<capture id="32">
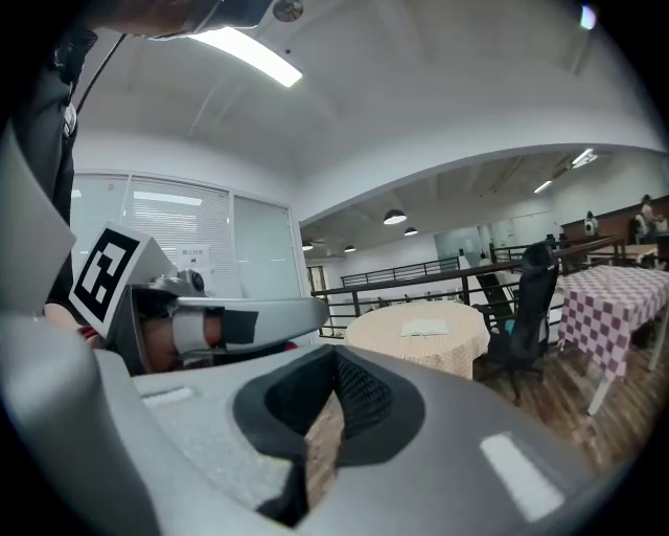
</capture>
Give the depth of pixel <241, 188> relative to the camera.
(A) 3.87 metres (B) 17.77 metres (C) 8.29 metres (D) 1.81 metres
D
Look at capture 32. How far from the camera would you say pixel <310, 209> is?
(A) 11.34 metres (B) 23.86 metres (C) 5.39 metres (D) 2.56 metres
D
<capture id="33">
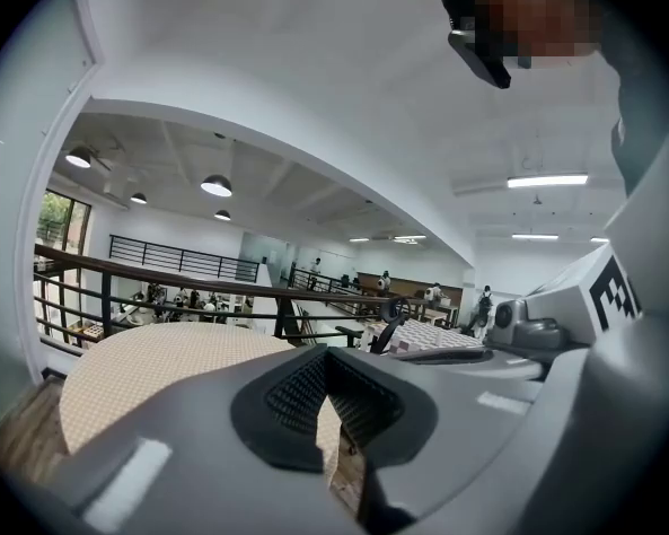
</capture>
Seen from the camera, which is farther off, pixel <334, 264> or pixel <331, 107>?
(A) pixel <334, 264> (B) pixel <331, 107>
A
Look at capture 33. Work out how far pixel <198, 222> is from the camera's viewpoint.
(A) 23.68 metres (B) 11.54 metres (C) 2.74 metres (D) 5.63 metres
D
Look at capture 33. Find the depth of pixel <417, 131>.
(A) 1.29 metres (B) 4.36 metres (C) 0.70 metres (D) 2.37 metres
D
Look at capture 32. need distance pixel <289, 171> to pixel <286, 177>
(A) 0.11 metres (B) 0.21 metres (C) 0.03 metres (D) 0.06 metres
B
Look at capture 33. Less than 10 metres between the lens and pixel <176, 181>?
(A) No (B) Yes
B
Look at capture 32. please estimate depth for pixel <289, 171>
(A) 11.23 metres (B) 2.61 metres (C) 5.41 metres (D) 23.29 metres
B
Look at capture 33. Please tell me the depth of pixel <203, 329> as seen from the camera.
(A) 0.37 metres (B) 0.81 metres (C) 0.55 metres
B
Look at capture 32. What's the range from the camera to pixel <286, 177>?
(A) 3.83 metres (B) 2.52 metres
B
